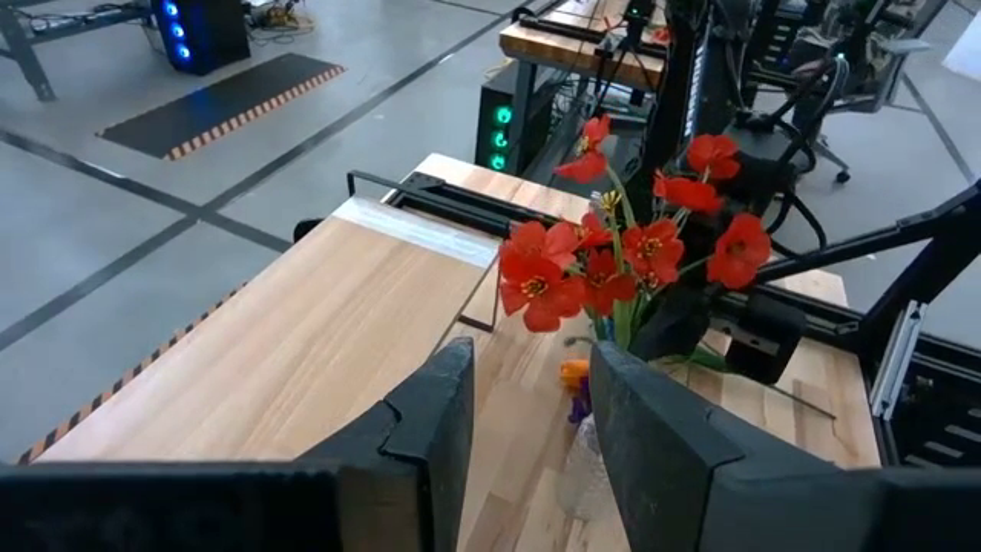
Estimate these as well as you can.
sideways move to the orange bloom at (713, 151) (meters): right 0.15
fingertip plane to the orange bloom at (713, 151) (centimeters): 28
